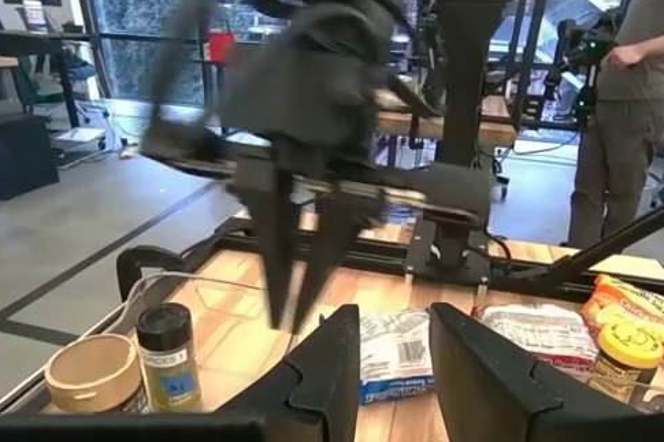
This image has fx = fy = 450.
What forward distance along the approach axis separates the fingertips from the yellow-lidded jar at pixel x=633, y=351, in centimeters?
22.3
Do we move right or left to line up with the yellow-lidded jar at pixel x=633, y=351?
right
